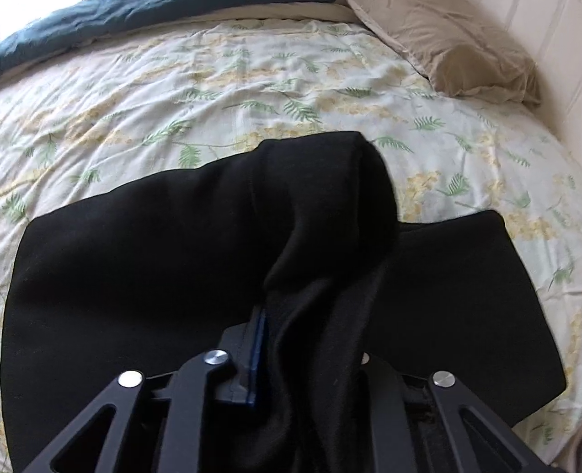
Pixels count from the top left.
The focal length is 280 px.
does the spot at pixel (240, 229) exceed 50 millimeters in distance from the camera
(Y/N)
Y
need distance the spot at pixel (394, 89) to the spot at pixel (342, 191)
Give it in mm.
334 millimeters
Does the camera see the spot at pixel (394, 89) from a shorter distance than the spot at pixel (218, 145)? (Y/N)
N
